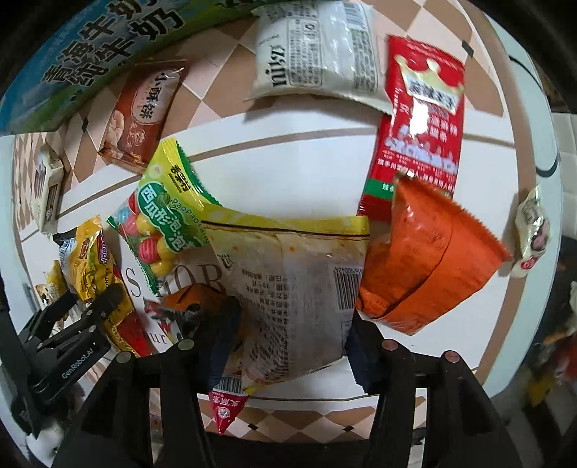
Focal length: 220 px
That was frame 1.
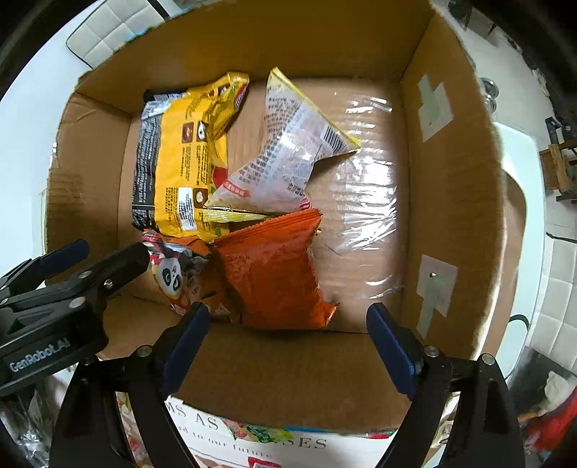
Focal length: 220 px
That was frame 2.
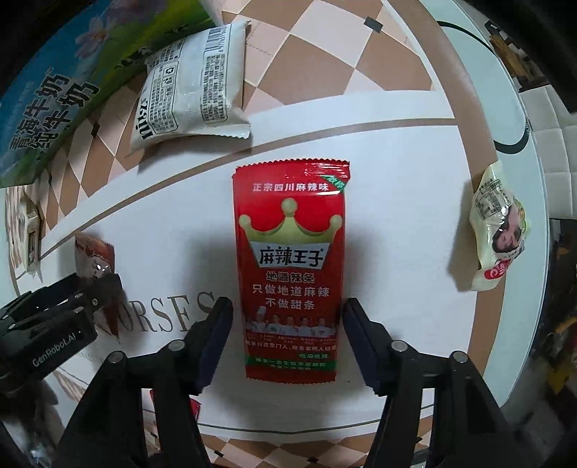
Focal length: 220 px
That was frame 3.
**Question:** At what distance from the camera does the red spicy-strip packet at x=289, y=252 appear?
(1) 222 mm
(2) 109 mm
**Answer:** 2

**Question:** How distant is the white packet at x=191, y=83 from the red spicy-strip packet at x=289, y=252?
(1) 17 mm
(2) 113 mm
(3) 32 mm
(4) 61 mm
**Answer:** 2

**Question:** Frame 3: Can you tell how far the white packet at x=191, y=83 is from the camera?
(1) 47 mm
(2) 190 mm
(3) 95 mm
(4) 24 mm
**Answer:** 3

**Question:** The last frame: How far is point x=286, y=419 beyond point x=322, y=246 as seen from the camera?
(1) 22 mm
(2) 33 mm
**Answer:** 2

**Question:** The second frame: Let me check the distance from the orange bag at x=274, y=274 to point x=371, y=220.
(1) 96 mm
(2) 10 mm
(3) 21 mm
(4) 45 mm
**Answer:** 1

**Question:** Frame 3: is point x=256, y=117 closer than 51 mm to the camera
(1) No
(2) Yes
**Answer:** 1

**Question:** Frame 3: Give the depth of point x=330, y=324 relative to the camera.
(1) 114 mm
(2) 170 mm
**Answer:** 1

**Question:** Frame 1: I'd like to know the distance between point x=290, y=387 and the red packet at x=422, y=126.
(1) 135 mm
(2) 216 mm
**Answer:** 2

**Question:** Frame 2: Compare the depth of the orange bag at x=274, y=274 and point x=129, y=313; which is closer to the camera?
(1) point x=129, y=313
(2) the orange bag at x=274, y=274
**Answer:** 2

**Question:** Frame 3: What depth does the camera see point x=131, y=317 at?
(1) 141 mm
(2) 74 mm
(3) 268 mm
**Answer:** 1

